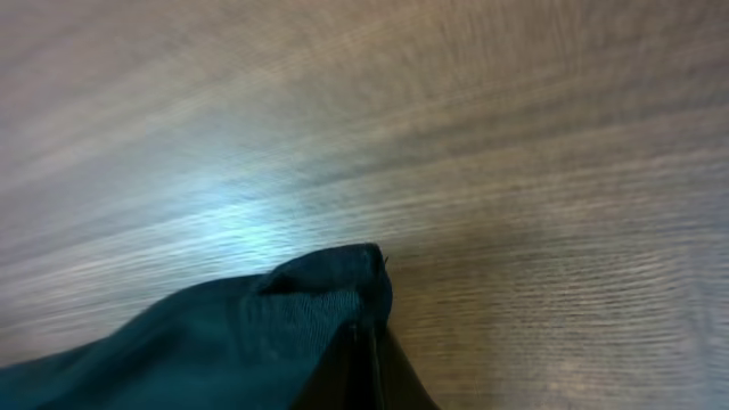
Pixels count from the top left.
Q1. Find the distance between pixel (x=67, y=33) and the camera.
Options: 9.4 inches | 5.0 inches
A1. 9.4 inches

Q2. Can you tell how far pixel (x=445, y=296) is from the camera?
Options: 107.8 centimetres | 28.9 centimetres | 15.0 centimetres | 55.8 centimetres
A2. 15.0 centimetres

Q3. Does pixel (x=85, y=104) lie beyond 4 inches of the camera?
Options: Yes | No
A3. Yes

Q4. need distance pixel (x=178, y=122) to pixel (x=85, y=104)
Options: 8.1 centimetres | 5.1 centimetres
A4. 8.1 centimetres

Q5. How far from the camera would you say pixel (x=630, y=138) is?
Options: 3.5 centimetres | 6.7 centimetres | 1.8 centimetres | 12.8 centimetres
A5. 12.8 centimetres

